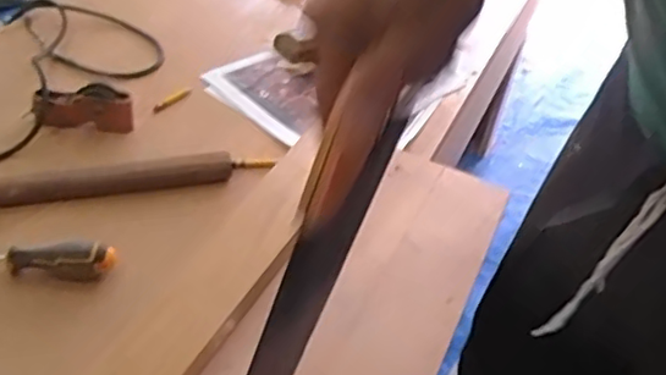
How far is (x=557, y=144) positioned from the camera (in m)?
1.936

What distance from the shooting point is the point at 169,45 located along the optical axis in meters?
0.954

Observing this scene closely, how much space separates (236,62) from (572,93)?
149.5 centimetres

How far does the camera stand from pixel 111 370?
1.731 feet

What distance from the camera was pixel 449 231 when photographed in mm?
720

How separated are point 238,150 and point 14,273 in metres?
0.273

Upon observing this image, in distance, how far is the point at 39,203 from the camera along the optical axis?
68.7 centimetres

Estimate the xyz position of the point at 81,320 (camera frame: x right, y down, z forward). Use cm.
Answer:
(-21.4, 11.3, 57.9)

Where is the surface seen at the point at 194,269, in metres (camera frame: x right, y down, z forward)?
(-0.124, 0.074, 0.621)

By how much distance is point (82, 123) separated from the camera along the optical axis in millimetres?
783

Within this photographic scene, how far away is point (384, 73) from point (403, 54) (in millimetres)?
13

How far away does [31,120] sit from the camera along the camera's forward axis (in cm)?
78.2

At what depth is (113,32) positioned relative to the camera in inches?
37.78

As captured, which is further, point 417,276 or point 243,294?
point 417,276

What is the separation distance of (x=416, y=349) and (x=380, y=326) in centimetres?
3.8

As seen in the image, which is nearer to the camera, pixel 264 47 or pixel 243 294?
pixel 243 294

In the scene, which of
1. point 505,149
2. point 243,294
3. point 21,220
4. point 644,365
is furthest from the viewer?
point 505,149

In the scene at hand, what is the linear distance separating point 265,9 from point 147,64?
25.4 centimetres

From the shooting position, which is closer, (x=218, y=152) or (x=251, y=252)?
(x=251, y=252)

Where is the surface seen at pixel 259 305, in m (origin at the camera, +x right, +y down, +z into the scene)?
(-0.063, 0.102, 0.601)

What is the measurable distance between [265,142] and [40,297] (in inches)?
11.91

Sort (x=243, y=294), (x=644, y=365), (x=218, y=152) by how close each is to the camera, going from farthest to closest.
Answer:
(x=218, y=152) → (x=243, y=294) → (x=644, y=365)

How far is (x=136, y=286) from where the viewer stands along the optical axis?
60.9 cm
